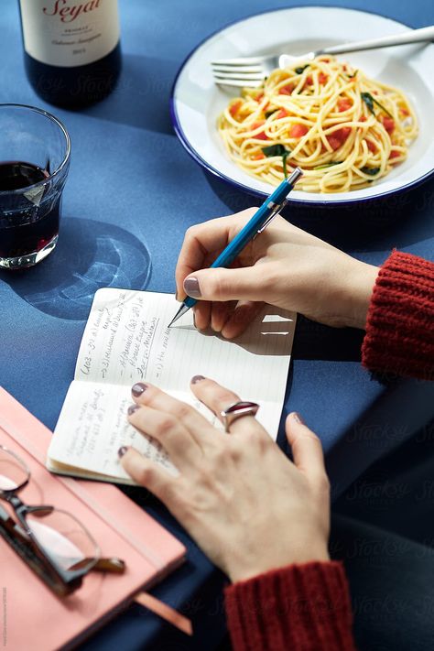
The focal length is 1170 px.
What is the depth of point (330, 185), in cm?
85.9
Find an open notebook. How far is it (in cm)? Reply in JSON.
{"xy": [164, 365], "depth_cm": 74.5}
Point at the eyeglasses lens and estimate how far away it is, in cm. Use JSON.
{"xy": [63, 539], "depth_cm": 65.5}
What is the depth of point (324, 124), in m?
0.874
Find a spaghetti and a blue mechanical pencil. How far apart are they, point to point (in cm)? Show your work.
Spaghetti: at (319, 127), depth ~ 86.5 cm
Blue mechanical pencil: at (249, 232), depth ~ 74.9 cm
Offset in the image plane ~ 10.2 cm
Depth offset = 86.5 - 74.9 = 11.6 cm
Straight-line distance = sqrt(offset in the image plane**2 + depth offset**2) = sqrt(10.2**2 + 11.6**2) = 15.4 cm
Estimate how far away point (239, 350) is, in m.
0.754
